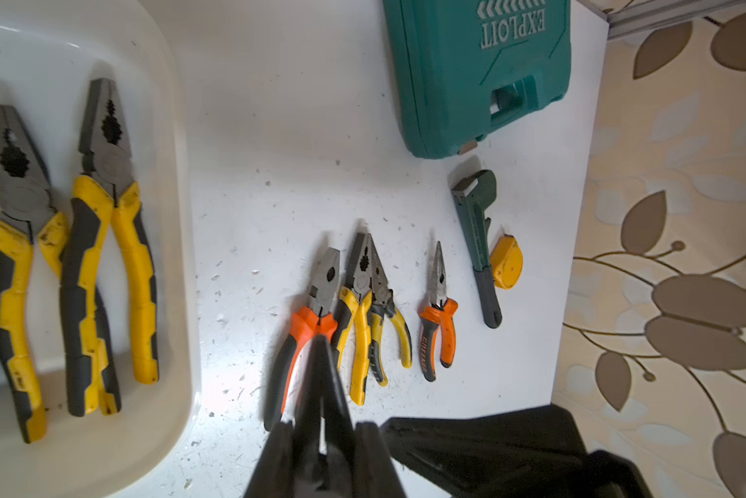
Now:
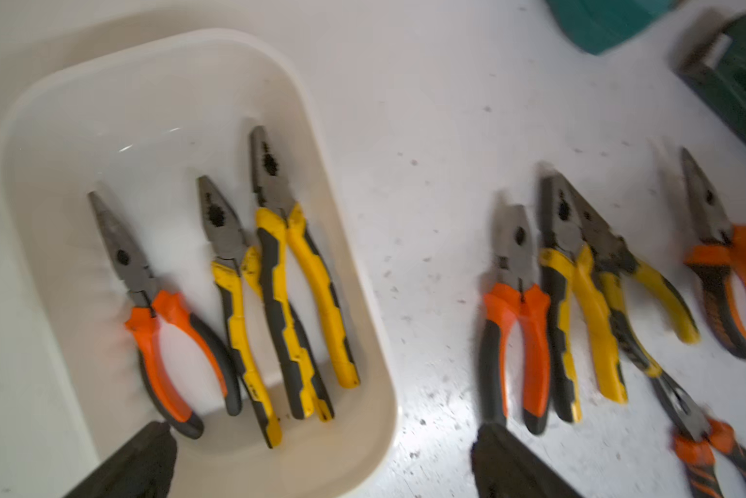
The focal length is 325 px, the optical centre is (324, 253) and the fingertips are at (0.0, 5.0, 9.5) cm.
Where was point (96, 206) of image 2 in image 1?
out of view
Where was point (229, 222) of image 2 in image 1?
[34, 176]
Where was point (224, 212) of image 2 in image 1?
[28, 161]
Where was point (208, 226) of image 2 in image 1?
out of view
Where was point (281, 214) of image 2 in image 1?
[112, 190]
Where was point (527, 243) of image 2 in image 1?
[334, 280]
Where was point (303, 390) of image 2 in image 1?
[90, 386]
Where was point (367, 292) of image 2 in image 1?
[189, 291]
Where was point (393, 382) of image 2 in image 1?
[193, 379]
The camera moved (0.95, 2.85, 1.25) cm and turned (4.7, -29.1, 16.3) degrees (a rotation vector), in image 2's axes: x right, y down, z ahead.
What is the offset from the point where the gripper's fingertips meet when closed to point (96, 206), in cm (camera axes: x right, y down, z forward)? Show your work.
Match in image 1: out of view, so can't triangulate
Depth ≈ 21.2 cm
Right of the camera ≈ -14.9 cm
Down from the camera ≈ -2.9 cm
Offset = (right, down, depth) − fingertips = (-14.9, -2.9, 21.2) − (0.0, 5.0, 9.5) = (-14.9, -7.9, 11.7) cm
If I closed now, would that point be between the fingertips? no
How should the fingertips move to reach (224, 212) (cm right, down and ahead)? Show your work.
Match in image 1: (28, 161)
Lens distortion: small
Corrected for the turn = (28, 161) rotated by (-4.7, 29.1, -16.3) degrees = (241, 253)
Parallax in y = 253 − 212 = 41 px
Pixels from centre = 253 − 253 = 0 px
Depth = (focal length × move down − pixels from centre × move ahead) ÷ parallax = (325 × 2.85 − 0 × 1.25) ÷ 41 = (926.25 − 0) ÷ 41 = 926.25 ÷ 41 = 22.6 cm
Right of the camera ≈ -7.0 cm
Down from the camera ≈ -2.7 cm
Offset = (right, down, depth) − fingertips = (-7.0, -2.7, 22.6) − (0.0, 5.0, 9.5) = (-7.0, -7.7, 13.1) cm
If I closed now, would that point be between the fingertips? no
